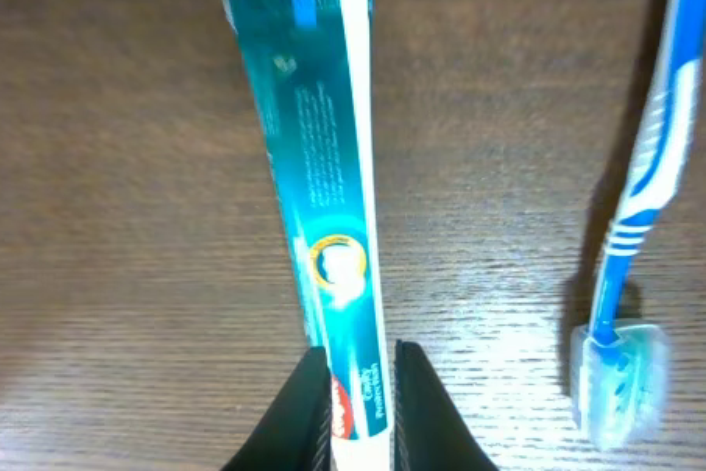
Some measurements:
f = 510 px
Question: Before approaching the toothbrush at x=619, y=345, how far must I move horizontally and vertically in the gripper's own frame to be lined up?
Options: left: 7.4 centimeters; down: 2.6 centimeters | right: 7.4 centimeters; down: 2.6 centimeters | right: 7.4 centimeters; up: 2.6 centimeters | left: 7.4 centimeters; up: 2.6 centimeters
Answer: right: 7.4 centimeters; down: 2.6 centimeters

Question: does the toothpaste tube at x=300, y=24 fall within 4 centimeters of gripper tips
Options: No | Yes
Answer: No

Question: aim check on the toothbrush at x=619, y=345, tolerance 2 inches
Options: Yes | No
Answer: No

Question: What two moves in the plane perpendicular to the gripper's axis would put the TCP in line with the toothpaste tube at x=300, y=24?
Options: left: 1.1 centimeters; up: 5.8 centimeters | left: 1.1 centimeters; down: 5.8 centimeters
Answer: left: 1.1 centimeters; up: 5.8 centimeters

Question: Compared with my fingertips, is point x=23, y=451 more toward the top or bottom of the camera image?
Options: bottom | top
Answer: bottom

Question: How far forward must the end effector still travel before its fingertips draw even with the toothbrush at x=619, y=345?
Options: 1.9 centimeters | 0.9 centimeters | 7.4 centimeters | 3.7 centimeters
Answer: 3.7 centimeters

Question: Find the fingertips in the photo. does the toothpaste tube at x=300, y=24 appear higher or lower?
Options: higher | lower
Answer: higher

